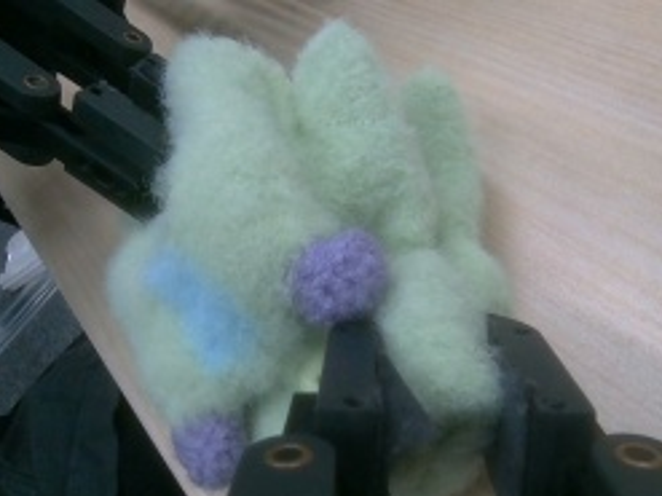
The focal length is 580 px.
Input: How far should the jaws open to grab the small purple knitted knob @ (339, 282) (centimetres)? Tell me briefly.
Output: Measured across, the small purple knitted knob @ (339, 282) comes to 1.4 cm.
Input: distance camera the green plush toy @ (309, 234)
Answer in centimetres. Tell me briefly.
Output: The green plush toy @ (309, 234) has a depth from the camera of 8.6 cm.
